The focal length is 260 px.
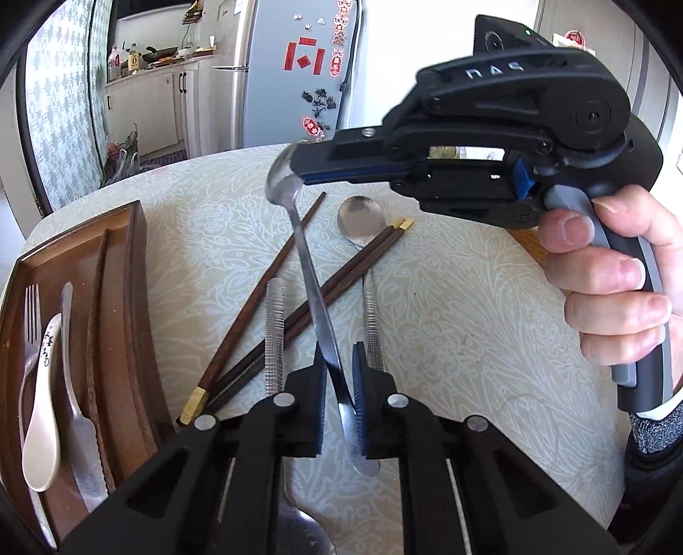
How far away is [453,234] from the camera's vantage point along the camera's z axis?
265 millimetres

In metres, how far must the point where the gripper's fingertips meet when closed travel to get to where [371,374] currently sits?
0.040

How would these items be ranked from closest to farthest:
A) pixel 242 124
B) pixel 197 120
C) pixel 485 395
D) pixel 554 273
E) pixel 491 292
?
1. pixel 554 273
2. pixel 485 395
3. pixel 491 292
4. pixel 242 124
5. pixel 197 120

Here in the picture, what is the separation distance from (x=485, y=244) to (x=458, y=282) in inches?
3.69

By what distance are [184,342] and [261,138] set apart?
2.615ft

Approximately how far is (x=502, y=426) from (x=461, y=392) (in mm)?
42

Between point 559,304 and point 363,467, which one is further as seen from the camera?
point 559,304

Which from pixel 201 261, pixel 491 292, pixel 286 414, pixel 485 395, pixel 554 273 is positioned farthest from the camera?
pixel 491 292

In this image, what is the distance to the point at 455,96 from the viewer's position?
0.063 metres

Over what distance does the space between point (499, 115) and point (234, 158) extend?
0.336 metres

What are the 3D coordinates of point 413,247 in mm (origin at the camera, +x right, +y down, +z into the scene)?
(69, -32, 236)

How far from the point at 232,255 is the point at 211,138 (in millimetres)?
1069

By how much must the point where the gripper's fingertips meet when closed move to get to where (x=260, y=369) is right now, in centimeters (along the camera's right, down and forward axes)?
(-4.4, 1.4, 0.6)

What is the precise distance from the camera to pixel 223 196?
247mm

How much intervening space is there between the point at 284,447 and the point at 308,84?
920mm

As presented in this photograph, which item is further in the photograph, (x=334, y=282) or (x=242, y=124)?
(x=242, y=124)

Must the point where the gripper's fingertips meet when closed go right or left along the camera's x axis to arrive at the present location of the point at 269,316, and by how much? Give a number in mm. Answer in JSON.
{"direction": "left", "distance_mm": 42}

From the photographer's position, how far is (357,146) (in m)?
0.096

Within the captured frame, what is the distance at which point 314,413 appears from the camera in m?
0.073

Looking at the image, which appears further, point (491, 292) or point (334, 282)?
point (491, 292)

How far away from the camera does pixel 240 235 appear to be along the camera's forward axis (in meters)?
0.210

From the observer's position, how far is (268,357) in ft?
0.450

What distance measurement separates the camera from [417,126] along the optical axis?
0.079 m

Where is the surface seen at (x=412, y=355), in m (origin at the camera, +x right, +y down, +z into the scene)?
(0.047, 0.047, 0.160)

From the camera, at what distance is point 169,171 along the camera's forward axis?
0.274 metres

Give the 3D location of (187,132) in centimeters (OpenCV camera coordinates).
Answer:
(-94.5, -92.9, 123.6)

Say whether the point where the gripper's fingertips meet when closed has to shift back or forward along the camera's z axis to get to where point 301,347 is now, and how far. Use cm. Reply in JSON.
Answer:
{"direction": "forward", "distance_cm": 2.3}
